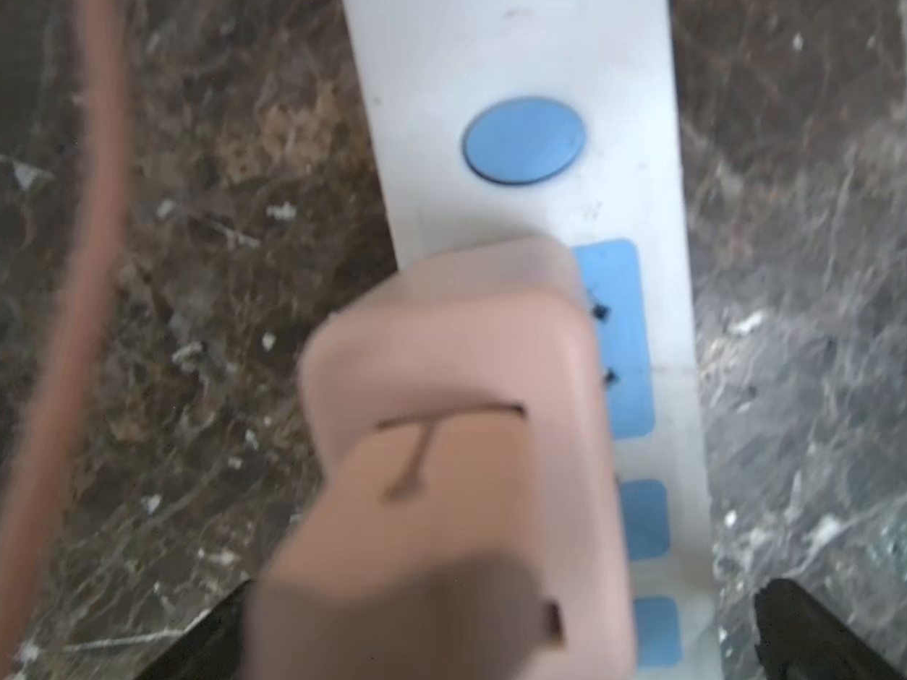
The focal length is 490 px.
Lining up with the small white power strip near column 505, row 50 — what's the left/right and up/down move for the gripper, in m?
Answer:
Left 0.001 metres, up 0.091 metres
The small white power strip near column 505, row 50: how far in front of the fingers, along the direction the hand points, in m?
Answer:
0.037 metres
